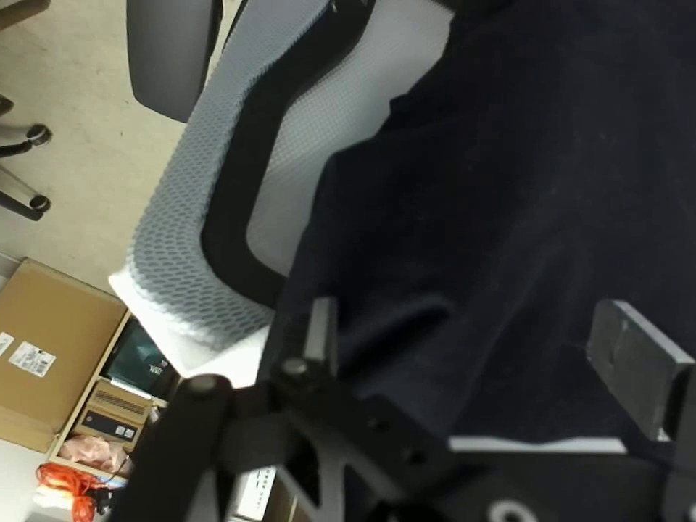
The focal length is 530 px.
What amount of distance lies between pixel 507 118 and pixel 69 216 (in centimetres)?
256.6

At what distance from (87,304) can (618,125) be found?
3.087m

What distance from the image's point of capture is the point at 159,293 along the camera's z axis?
21.0 cm

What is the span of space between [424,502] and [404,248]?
97mm

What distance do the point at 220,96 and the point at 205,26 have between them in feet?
1.239

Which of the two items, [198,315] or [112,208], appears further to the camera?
[112,208]

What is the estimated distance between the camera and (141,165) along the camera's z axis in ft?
6.508

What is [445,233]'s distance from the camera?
0.161 metres

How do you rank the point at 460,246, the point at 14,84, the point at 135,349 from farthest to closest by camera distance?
the point at 135,349
the point at 14,84
the point at 460,246

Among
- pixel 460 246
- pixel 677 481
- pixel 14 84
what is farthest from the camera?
pixel 14 84

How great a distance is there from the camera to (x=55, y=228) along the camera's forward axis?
2.511 metres

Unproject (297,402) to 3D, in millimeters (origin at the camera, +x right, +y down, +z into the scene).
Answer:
(-10, 29, 108)

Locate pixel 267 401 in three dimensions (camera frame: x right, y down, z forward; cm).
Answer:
(-1.7, 3.0, 11.5)

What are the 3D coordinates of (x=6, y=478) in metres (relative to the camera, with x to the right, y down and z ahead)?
(-1.545, 0.990, 2.468)

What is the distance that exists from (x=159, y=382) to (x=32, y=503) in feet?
2.436

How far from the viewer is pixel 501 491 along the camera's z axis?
0.243ft

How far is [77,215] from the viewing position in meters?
2.369

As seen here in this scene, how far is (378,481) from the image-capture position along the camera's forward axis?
3.31 inches

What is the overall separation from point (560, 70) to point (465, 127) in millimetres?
37

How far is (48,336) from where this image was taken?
8.984 ft

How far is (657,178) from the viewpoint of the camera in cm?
18.0

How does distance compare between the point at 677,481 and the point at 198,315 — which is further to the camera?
the point at 198,315

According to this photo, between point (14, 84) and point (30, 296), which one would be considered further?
point (30, 296)
